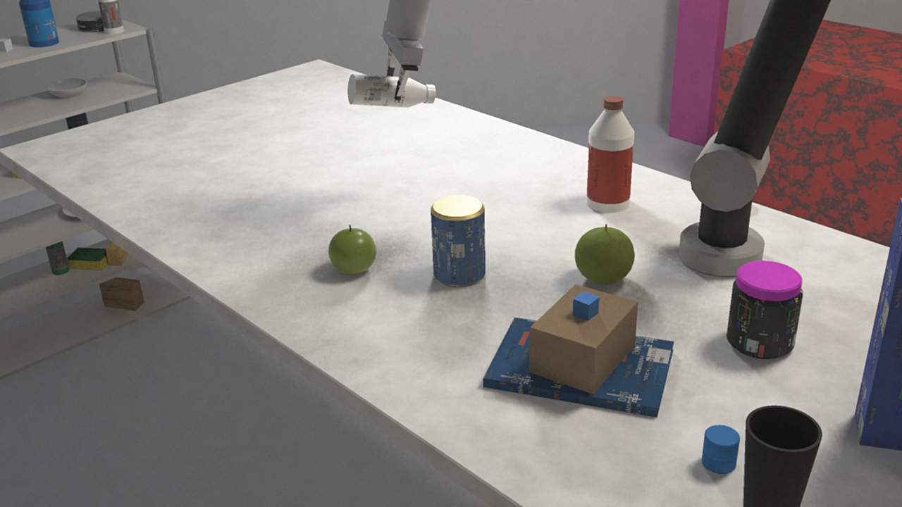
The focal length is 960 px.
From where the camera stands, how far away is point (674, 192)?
5.200ft

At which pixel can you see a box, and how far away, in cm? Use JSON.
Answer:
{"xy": [583, 341], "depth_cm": 107.4}

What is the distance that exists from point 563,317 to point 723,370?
0.206m

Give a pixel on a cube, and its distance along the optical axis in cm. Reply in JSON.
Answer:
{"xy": [585, 305], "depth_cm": 110.3}

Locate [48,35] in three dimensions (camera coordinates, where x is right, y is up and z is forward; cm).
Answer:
(-97.2, 52.7, 232.2)

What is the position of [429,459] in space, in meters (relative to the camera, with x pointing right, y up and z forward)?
(-0.024, -0.226, 1.054)

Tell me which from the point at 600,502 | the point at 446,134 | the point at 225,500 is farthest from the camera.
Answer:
the point at 225,500

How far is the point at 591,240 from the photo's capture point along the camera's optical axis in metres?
1.299

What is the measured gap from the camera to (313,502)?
2.042m

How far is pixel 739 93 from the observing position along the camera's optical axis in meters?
1.242

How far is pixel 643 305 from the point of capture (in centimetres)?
127.8

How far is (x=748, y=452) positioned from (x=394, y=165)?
0.985 m

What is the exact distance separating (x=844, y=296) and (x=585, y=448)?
1.587ft

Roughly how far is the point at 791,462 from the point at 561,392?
0.305m

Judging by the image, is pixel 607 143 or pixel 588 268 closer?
pixel 588 268

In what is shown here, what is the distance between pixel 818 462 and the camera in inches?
39.29

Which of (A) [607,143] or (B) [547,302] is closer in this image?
(B) [547,302]

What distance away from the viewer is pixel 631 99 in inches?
152.54

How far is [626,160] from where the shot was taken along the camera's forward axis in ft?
4.888
